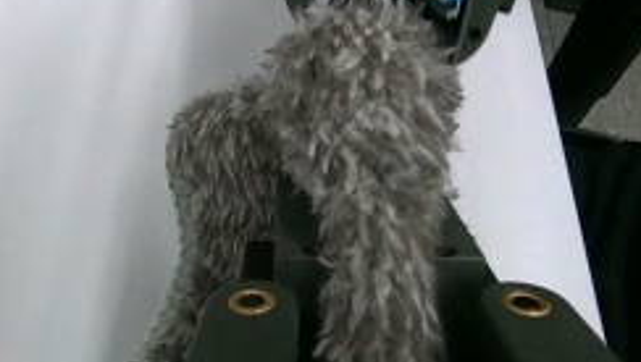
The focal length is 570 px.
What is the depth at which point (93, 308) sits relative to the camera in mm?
167

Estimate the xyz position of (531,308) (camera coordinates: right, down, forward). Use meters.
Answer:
(0.026, 0.015, 0.070)

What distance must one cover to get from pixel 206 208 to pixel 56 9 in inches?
6.12

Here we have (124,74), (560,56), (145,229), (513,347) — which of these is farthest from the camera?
(560,56)

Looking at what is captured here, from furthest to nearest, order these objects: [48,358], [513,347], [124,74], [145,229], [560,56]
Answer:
[560,56]
[124,74]
[145,229]
[48,358]
[513,347]

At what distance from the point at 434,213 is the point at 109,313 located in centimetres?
12.9

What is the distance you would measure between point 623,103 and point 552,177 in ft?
3.69

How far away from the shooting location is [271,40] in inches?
8.75

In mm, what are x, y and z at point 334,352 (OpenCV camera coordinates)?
(2, 21, 69)

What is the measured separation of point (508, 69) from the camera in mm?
244

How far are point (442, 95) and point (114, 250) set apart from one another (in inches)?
5.32

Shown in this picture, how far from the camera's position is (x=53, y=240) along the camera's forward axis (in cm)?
17.3

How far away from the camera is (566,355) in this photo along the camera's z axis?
0.06m

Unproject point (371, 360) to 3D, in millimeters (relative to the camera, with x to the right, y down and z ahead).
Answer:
(6, 21, 66)

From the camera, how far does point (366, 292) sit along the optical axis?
0.07 m

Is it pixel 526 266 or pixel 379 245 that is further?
pixel 526 266

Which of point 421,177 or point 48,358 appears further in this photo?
point 48,358

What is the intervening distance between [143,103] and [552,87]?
0.41 metres

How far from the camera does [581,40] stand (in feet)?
1.48

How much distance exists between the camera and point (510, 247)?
0.678ft

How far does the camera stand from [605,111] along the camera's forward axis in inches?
46.39

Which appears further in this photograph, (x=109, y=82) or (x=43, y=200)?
(x=109, y=82)

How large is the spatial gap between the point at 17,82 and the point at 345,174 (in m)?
0.17
